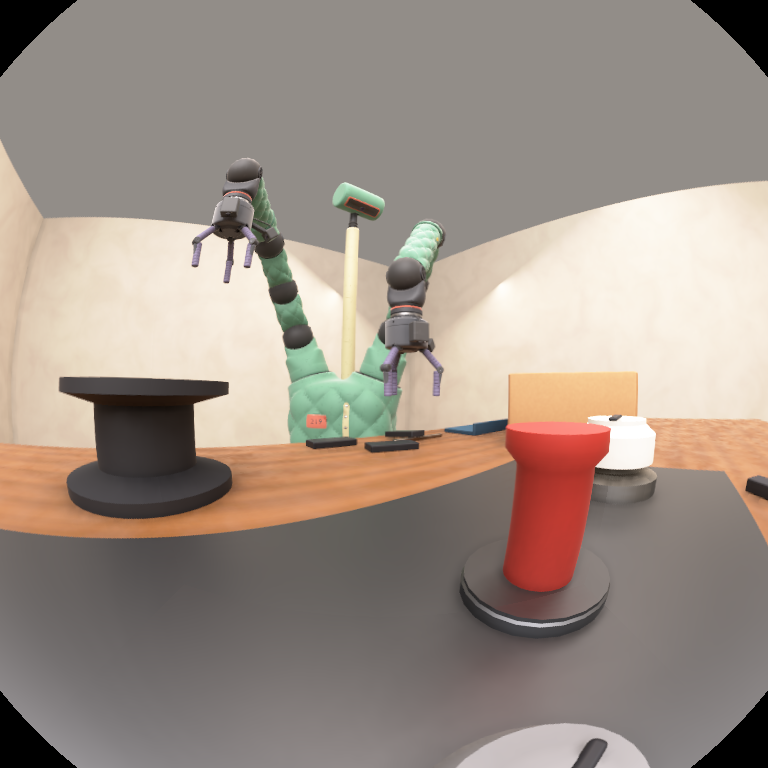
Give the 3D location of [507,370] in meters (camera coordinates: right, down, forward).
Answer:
(1.223, -0.134, 2.759)

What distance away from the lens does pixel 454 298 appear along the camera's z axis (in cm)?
331.4

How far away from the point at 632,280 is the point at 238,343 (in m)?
3.59

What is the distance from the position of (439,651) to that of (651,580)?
0.335 ft

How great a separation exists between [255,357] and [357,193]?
2.13 m

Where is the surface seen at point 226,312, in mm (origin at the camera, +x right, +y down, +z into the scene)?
(-1528, -694, 2540)

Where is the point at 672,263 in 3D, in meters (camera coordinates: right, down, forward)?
(2.270, -0.948, 1.394)

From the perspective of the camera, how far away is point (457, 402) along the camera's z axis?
3.27 m

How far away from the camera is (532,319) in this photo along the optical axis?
2527 millimetres

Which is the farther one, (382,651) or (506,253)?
(506,253)

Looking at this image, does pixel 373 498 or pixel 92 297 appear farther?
pixel 92 297

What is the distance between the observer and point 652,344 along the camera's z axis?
1.62 metres

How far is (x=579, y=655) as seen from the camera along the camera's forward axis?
0.167 feet

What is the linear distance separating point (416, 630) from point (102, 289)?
3.23 metres

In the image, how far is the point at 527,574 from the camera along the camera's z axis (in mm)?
86

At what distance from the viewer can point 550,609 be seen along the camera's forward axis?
7.1 centimetres

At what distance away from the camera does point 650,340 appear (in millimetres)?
1631

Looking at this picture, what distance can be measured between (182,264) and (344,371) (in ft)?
7.91

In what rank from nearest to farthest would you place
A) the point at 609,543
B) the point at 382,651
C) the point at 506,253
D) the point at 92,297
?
the point at 382,651, the point at 609,543, the point at 92,297, the point at 506,253

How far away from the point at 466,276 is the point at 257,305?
2.31 m

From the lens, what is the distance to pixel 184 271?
2.25 meters

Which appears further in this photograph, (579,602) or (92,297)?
(92,297)

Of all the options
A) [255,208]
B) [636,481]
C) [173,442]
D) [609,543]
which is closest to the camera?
[609,543]
